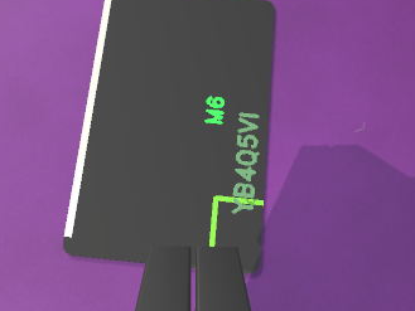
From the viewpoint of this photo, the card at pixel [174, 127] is one hundred fifty-five millimetres away.
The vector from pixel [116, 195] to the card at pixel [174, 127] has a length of twenty-six millimetres.
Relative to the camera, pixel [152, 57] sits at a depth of one hundred sixty-one millimetres.
